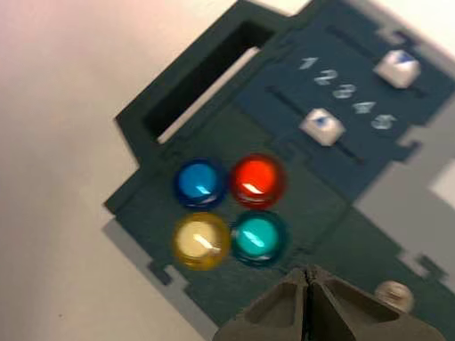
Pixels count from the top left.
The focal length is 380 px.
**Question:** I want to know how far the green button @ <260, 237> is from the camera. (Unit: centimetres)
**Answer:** 20.7

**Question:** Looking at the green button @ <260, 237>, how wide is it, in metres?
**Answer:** 0.032

